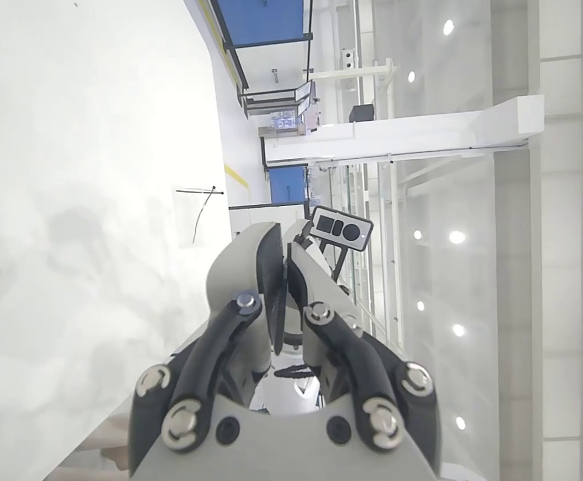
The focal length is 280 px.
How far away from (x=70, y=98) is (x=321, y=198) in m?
5.24

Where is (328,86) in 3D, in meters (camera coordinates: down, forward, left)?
(-2.916, 5.012, -0.686)

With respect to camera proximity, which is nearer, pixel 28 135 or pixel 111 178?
pixel 28 135

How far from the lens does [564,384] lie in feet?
8.49

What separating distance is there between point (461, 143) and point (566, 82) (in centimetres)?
107.5

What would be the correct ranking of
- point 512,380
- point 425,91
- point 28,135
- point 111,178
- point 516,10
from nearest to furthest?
point 28,135
point 111,178
point 516,10
point 512,380
point 425,91

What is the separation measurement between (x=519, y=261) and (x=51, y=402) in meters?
4.11

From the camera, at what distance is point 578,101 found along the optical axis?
244.4cm

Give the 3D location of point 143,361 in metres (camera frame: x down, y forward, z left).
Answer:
(0.129, 0.273, 0.158)

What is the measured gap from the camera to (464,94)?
137.29 inches

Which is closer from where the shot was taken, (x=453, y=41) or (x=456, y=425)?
(x=453, y=41)

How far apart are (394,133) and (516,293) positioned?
2498 millimetres

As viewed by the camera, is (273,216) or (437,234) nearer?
(273,216)

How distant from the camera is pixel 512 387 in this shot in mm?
3246

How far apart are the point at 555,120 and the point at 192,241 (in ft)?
11.66

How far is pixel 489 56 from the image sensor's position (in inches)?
121.97

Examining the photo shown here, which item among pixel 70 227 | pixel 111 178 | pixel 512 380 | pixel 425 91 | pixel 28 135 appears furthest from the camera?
pixel 425 91

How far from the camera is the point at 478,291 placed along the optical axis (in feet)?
12.05

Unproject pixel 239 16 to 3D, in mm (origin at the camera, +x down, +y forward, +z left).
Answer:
(-2032, 2380, 472)

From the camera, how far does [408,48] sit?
14.617ft

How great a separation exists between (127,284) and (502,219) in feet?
13.52

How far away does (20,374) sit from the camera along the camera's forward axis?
15.3cm

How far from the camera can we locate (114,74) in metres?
0.27
